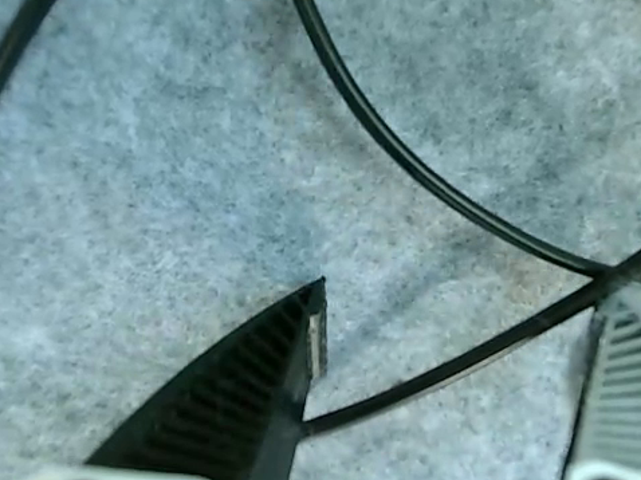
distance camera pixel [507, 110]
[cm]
Depth: 11.7 cm.

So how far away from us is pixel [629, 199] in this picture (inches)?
It's roughly 4.9 in from the lens.

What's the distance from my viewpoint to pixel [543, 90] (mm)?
That's 116 mm.

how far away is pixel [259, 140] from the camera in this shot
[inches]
4.6 in.

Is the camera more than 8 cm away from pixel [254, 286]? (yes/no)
Yes

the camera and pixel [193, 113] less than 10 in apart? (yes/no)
Yes

